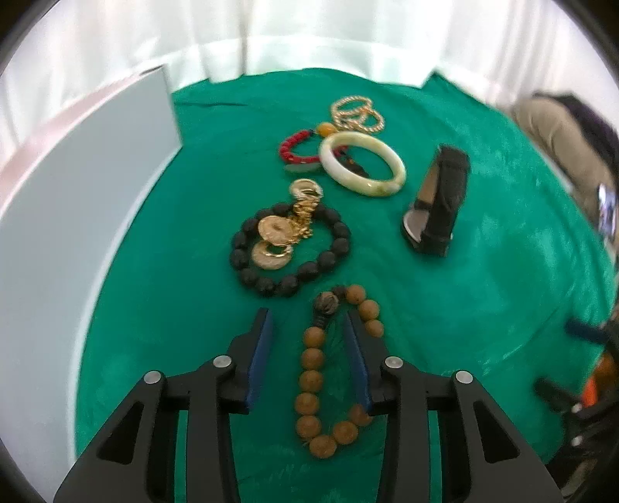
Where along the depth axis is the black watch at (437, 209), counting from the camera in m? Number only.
0.121
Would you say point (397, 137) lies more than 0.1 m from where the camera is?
Yes.
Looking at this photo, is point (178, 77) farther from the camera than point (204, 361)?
Yes.
